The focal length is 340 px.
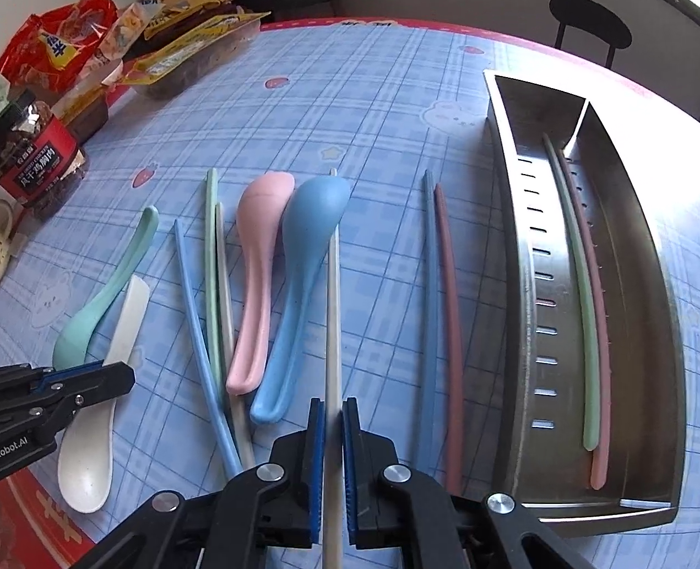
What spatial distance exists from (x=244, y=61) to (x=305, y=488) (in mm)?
445

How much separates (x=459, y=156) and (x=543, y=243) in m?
0.084

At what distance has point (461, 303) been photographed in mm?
165

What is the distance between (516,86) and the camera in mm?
204

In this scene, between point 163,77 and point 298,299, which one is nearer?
point 298,299

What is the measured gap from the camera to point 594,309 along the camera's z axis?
0.491ft

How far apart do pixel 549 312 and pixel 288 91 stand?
285 mm

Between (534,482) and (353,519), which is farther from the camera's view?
(534,482)

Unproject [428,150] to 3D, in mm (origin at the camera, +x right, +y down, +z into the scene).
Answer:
(56, -95, 221)

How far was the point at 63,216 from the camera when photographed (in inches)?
10.15

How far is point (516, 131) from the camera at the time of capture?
22.4 cm

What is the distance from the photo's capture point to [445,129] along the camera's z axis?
231mm

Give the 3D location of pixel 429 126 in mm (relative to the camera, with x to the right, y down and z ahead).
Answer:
(61, -121, 234)

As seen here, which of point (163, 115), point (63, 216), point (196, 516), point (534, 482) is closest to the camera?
point (196, 516)

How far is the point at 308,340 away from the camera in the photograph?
0.164 m

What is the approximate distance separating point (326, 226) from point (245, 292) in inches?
2.28

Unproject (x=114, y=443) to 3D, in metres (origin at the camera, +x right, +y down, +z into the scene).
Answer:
(-0.138, 0.090, 0.146)

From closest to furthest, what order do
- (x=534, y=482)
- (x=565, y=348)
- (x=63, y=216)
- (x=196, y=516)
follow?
(x=196, y=516), (x=534, y=482), (x=565, y=348), (x=63, y=216)

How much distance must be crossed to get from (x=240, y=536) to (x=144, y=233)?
0.213 metres

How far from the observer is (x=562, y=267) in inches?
6.58

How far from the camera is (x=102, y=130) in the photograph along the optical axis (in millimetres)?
337

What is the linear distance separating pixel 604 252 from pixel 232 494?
0.226 meters
